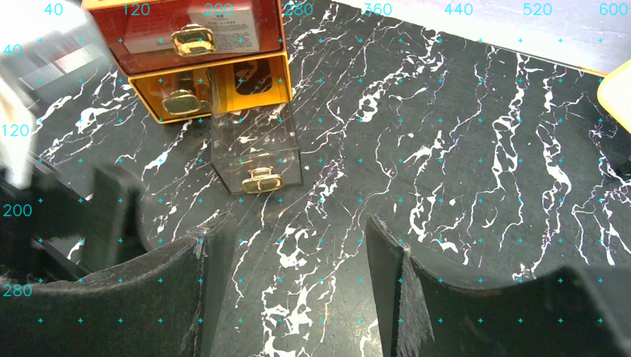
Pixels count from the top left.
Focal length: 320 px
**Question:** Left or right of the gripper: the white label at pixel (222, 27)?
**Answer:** Left

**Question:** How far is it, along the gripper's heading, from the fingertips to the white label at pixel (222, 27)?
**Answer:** Around 22.2 cm

